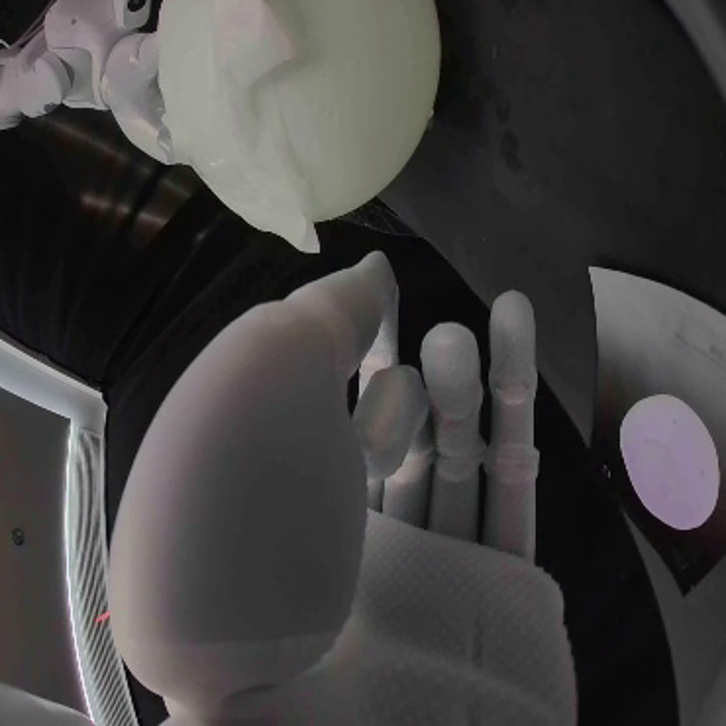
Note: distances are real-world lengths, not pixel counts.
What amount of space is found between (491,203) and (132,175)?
106.6cm

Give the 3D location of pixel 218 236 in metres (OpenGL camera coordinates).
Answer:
(-0.516, 0.379, -0.839)

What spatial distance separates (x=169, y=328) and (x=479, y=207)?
103.5cm

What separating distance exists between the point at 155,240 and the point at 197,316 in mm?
328

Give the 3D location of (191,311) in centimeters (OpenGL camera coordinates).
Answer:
(-59.5, 15.5, -79.9)

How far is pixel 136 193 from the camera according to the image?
2.118 feet

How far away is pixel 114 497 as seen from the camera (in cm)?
76.2

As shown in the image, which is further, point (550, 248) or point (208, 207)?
point (208, 207)

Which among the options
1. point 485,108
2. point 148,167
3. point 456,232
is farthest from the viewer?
point 148,167

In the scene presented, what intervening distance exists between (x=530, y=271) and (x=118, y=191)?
1133 mm

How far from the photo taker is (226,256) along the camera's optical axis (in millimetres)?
798

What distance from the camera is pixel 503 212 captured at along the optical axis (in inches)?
6.11

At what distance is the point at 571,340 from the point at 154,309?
4.116ft

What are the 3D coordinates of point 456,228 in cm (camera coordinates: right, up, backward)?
(7.8, 8.9, -20.5)

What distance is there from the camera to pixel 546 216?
0.127 m

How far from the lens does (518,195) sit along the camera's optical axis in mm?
136

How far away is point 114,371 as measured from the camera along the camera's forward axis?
0.912 m

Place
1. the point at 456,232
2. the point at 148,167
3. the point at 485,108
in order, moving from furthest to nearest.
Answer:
the point at 148,167
the point at 456,232
the point at 485,108

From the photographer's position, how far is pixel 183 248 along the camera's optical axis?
2.771 ft

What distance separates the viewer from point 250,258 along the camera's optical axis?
2.471 ft

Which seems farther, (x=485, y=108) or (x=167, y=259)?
(x=167, y=259)

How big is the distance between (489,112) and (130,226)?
1.111 metres

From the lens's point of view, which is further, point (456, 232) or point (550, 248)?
point (456, 232)
